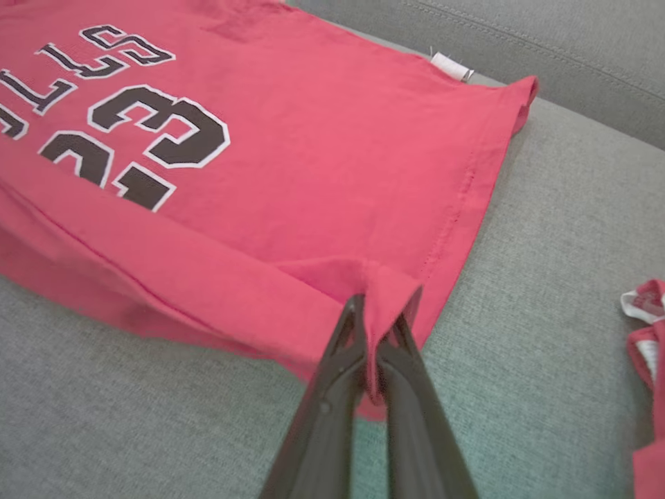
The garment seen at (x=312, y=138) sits 200 mm from the camera.
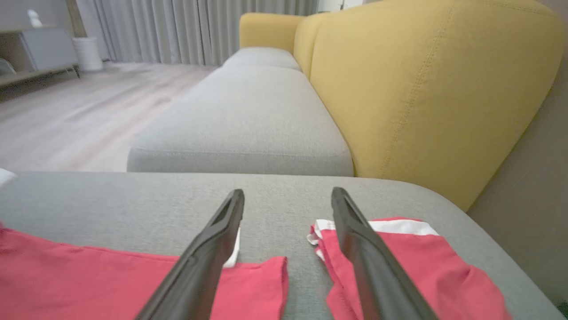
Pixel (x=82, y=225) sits 241 mm from the camera.
